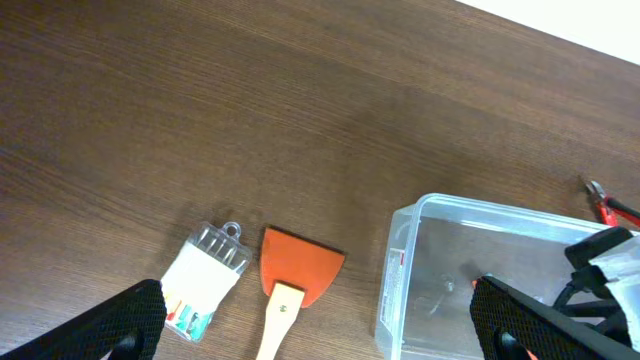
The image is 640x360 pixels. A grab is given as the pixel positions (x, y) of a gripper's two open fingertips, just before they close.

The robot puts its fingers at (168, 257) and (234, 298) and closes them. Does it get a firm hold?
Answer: Yes

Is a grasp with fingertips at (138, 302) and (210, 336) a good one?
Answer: No

